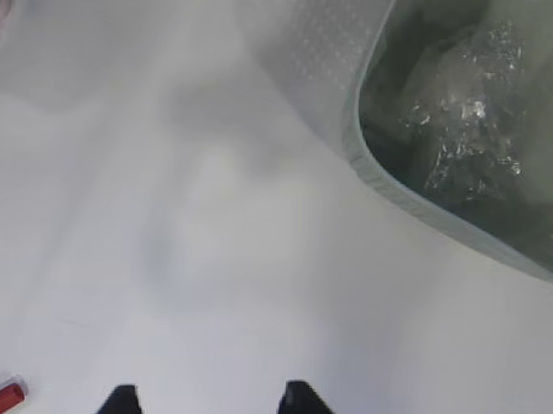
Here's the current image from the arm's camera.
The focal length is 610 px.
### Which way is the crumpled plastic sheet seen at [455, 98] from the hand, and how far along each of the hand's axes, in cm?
Right: 12.3 cm, up: 2.9 cm, forward: 19.6 cm.

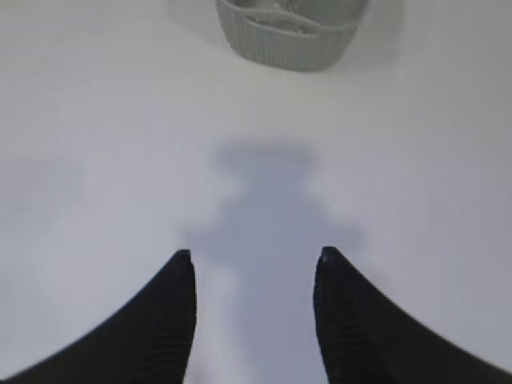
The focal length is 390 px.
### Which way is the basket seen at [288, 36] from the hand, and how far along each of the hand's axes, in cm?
Right: 3.8 cm, up: 4.0 cm, forward: 29.3 cm.

